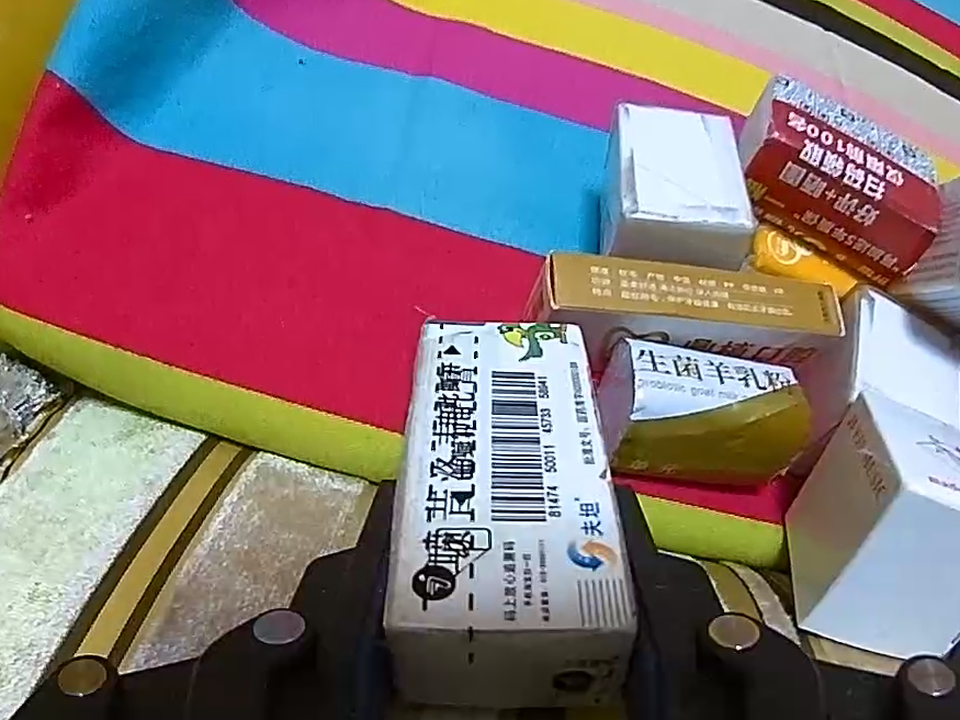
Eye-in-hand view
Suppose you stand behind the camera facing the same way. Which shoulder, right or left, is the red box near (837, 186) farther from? left
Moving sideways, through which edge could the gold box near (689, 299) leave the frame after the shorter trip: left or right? right
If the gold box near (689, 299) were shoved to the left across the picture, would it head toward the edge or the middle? the middle
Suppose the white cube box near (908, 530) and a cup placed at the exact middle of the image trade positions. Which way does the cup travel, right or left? right
